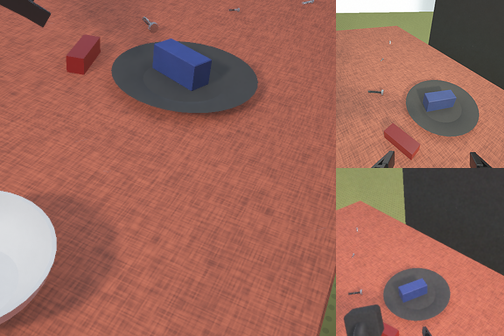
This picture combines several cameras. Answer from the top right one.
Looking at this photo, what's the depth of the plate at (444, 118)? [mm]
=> 296 mm.
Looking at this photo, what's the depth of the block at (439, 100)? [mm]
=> 290 mm.
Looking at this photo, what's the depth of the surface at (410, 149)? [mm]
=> 218 mm.
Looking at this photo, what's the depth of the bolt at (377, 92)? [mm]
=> 328 mm.
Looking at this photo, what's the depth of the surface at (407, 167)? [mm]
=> 217 mm.
